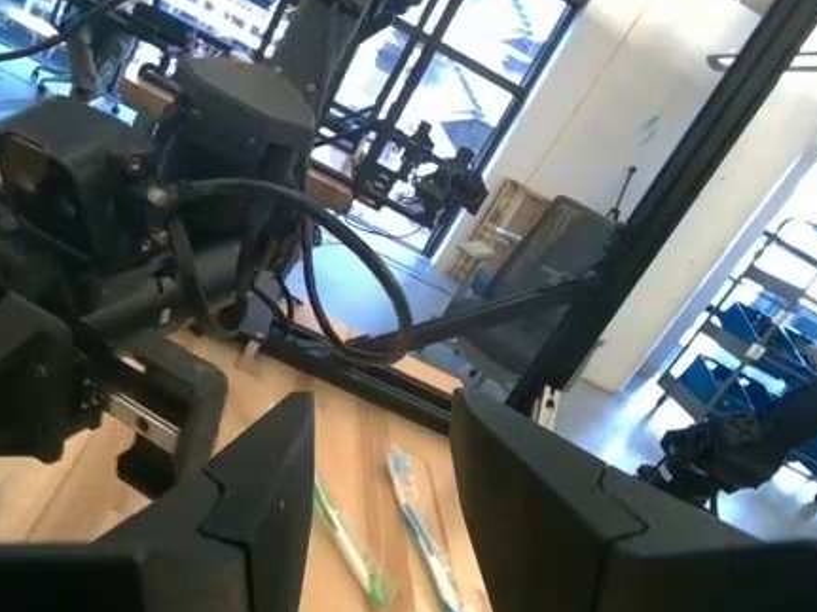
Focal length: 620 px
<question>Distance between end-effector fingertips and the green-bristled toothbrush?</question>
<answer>36.7 centimeters</answer>
